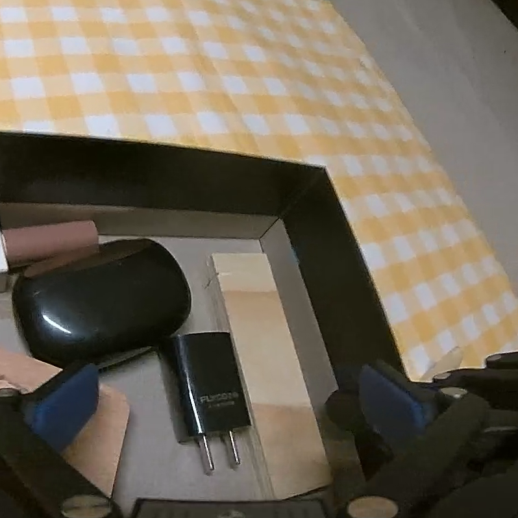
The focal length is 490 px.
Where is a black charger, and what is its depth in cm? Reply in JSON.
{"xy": [210, 403], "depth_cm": 19.3}
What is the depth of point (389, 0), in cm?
65.7
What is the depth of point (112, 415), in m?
0.173
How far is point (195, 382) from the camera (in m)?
0.195
